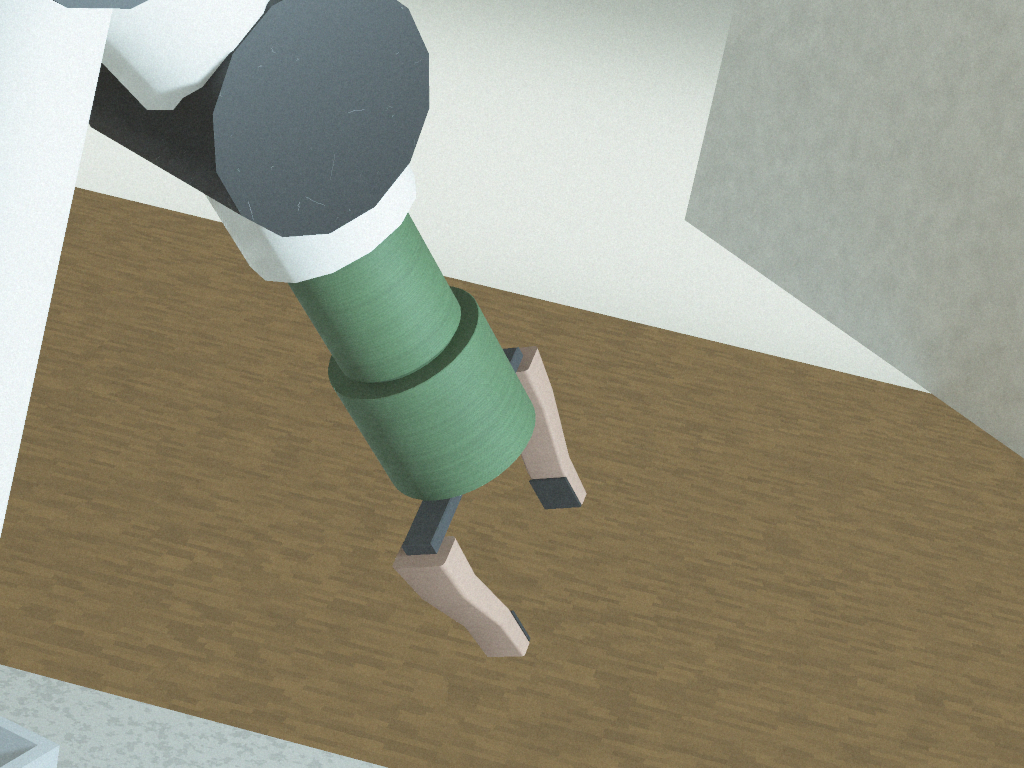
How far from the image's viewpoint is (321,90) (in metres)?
0.680

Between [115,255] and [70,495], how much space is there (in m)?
1.420

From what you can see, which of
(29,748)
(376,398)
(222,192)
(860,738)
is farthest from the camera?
(860,738)

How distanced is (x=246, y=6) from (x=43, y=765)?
643 millimetres

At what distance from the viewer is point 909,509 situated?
4537 millimetres

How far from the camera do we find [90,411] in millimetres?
4164

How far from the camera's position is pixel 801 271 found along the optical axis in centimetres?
587.7

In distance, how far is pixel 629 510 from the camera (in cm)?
422.8

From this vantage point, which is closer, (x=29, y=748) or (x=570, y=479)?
(x=570, y=479)

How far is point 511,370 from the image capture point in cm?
80.4

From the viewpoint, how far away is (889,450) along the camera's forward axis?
4866 millimetres

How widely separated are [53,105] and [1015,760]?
3.211 m

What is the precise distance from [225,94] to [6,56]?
99mm

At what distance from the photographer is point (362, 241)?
72.6cm

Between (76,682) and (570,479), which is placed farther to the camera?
(76,682)

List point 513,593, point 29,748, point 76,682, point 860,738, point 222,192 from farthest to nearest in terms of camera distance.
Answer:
point 513,593 → point 860,738 → point 76,682 → point 29,748 → point 222,192

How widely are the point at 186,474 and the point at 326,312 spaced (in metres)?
3.273

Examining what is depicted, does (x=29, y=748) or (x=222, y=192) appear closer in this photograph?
(x=222, y=192)

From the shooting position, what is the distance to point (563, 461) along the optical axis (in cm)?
88.0

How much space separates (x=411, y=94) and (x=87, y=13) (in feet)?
0.503

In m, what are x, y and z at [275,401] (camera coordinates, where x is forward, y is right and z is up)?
(4.406, -0.515, -0.038)

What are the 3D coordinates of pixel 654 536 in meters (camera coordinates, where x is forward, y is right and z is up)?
(4.129, 0.291, -0.311)

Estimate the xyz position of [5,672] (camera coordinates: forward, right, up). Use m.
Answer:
(1.371, -0.343, -0.195)
